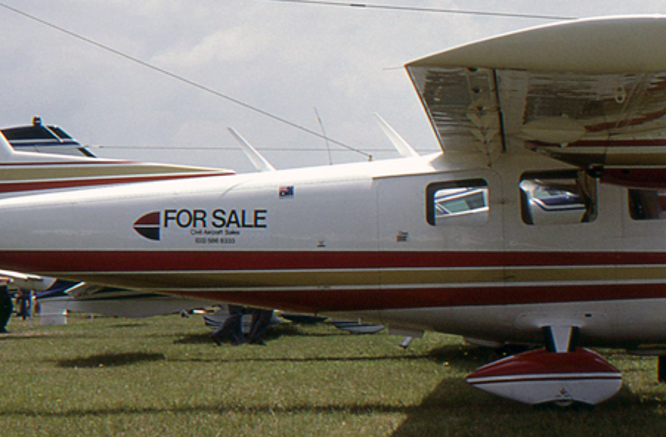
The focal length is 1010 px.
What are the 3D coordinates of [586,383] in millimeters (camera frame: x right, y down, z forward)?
(2178, 1411, 8501)

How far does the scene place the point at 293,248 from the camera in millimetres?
9990

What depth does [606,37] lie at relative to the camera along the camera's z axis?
6.38m

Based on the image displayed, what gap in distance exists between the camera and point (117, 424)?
29.7ft

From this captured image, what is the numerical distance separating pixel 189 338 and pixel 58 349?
130 inches

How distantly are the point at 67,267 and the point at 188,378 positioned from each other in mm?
2928

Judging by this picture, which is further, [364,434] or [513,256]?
[513,256]

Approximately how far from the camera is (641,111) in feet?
26.3

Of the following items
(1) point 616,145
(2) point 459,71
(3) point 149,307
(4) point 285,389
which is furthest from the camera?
(3) point 149,307

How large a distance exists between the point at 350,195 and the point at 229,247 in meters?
1.30

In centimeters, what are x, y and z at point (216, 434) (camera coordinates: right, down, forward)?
(-93, 174, 830)

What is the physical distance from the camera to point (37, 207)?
10.4m

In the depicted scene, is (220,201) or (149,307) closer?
(220,201)

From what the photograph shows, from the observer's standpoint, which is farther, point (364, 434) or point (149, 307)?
point (149, 307)

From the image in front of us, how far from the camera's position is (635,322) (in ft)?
30.9

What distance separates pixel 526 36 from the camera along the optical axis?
21.2 ft

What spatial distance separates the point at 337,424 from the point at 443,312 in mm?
1761

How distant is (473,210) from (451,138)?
0.85 m

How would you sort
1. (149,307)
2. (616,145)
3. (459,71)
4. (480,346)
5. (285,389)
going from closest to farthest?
(459,71) < (616,145) < (285,389) < (480,346) < (149,307)

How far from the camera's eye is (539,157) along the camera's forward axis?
9461 millimetres

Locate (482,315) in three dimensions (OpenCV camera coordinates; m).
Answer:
(1.45, 0.94, 9.69)

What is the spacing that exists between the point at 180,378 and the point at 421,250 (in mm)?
4368

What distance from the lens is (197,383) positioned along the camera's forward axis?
1213cm
